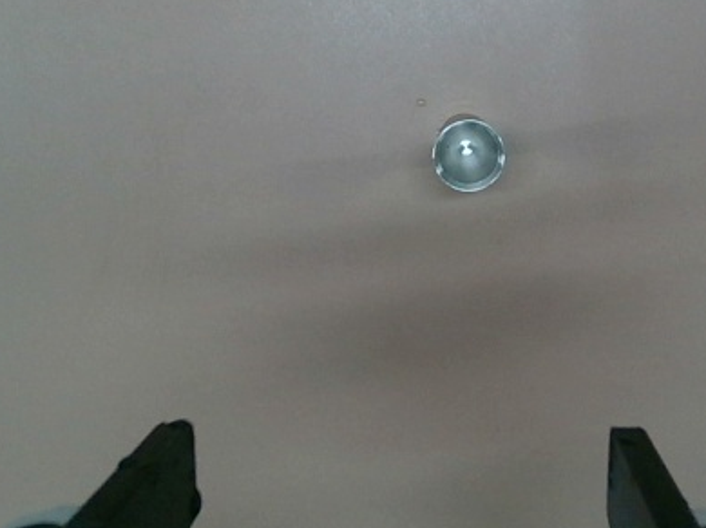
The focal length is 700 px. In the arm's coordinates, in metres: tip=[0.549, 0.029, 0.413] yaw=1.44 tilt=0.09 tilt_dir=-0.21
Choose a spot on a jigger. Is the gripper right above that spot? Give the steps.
Jigger: pixel (471, 156)
Spot straight below the gripper: (441, 157)
Offset right in the picture ≈ 0.023 m
Offset up in the picture ≈ 0.018 m
Picture right, in the arm's axes = (cos(yaw), sin(yaw)) = (cos(1.44), sin(1.44)) = (0.130, 0.991)
Picture up, in the arm's axes = (-sin(yaw), cos(yaw)) = (-0.991, 0.130)
Move = offset right × picture right + offset up × picture up = 0.023 × (0.130, 0.991) + 0.018 × (-0.991, 0.130) = (-0.015, 0.025) m
Target = tip + move = (0.549, 0.029) + (-0.015, 0.025) = (0.534, 0.054) m
Length of the move = √((-0.015)² + 0.025²) = 0.029 m
Lined up (within 0.02 m)? 0.029 ≥ 0.02, so no
